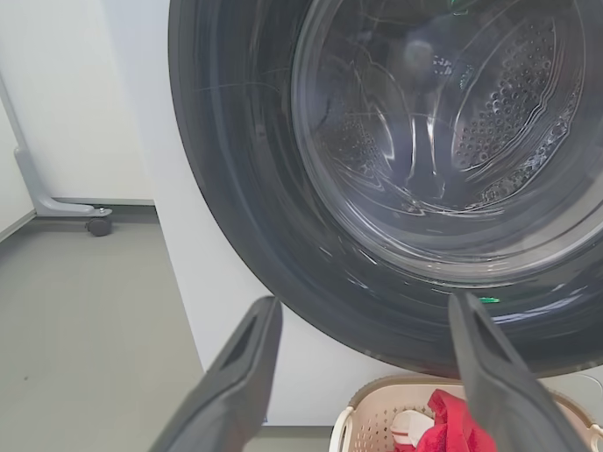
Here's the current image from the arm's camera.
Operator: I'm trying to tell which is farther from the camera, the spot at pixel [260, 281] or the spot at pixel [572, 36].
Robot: spot at pixel [260, 281]
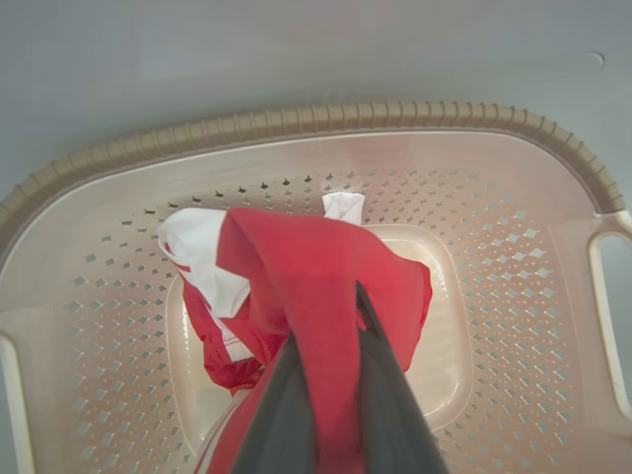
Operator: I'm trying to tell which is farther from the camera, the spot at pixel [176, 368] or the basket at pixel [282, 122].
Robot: spot at pixel [176, 368]
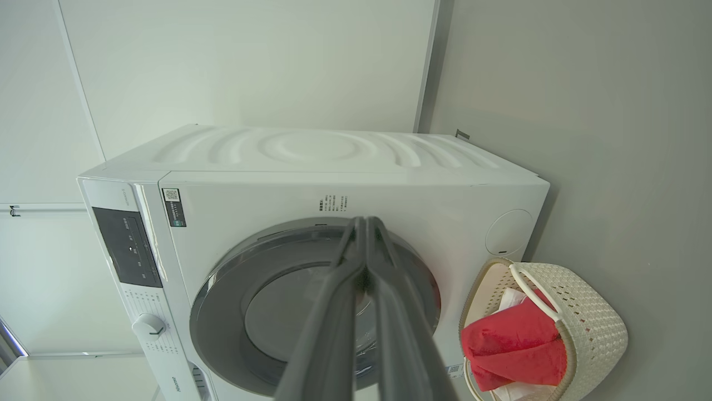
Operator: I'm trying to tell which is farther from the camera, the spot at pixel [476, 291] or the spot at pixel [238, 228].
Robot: spot at pixel [476, 291]
